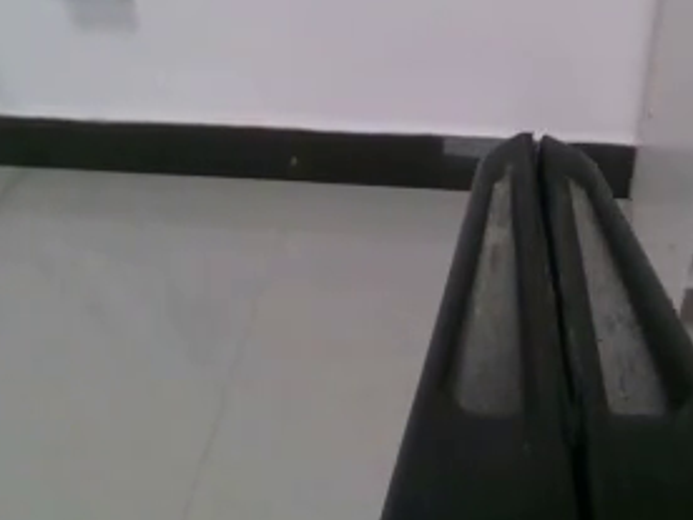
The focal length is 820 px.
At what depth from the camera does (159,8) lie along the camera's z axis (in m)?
0.90

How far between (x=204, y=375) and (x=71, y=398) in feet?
0.41

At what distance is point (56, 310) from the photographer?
3.024 feet

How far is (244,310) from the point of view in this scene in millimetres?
894

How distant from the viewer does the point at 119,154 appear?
1.03 meters

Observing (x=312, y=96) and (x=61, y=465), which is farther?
(x=312, y=96)

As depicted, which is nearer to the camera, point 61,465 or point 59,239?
point 61,465

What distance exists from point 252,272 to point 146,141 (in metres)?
0.22

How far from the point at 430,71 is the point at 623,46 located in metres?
0.21

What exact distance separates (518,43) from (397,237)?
256 mm

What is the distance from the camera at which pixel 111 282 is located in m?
0.94

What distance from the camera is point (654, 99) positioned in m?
0.79

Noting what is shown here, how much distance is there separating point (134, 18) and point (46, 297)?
0.32 m

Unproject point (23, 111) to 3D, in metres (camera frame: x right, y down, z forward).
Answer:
(-0.384, -0.180, 1.027)

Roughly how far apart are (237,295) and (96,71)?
12.27 inches

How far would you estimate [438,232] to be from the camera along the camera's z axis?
3.054 ft

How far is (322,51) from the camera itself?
898 mm

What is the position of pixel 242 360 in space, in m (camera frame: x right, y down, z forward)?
(-0.103, 0.099, 0.854)

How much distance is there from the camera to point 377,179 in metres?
0.99

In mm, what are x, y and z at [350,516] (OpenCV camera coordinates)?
(4, 221, 732)

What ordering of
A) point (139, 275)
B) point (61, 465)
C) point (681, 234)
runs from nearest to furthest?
point (681, 234)
point (61, 465)
point (139, 275)

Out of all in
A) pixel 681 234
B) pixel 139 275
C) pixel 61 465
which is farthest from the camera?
pixel 139 275
